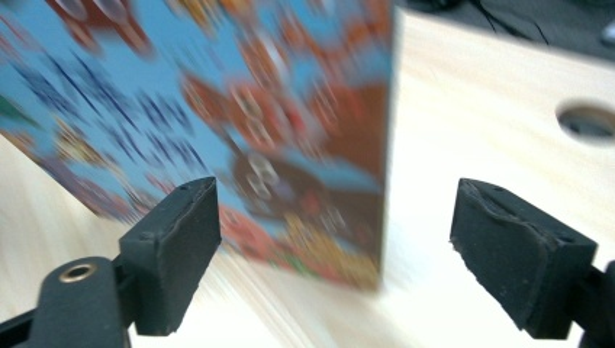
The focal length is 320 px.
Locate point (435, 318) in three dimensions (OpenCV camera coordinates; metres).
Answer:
(0.082, 0.092, 0.200)

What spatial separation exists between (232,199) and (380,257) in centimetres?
9.1

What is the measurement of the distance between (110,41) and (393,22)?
109 millimetres

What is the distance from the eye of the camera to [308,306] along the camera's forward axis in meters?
0.217

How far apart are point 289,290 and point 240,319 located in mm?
39

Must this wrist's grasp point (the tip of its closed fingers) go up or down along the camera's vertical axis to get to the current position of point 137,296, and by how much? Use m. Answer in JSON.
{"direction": "down", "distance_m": 0.018}

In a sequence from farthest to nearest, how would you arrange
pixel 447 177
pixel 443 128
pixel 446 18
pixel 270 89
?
pixel 446 18, pixel 443 128, pixel 447 177, pixel 270 89

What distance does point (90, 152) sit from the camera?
0.667 feet

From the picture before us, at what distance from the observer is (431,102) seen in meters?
0.315

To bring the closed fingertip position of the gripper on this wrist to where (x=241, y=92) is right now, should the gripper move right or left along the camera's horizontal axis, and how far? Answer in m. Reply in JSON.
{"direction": "left", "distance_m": 0.034}

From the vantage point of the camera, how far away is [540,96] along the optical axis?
297mm

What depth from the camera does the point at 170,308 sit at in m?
0.067

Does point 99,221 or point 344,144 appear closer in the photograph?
point 344,144

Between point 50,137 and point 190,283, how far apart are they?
0.196 m

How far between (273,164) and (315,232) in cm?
5.5

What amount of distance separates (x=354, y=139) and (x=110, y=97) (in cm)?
11.9

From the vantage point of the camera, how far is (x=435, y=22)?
402 millimetres

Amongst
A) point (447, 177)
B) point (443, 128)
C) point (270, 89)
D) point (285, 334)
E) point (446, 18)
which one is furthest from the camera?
point (446, 18)

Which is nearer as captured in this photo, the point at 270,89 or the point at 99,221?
the point at 270,89

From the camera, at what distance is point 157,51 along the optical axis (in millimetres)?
119

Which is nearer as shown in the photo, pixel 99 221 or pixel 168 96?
pixel 168 96

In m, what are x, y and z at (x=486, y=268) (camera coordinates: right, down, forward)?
(0.045, 0.024, 0.078)

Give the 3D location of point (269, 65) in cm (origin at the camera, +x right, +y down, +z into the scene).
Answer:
(-1.3, -3.7, 10.7)

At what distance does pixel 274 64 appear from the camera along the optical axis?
0.347 ft

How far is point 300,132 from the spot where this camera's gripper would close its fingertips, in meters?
0.029

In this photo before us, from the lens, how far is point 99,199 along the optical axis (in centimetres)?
26.3

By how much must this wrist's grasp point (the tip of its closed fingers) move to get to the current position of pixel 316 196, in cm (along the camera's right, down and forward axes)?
(-0.4, 0.5, 4.2)
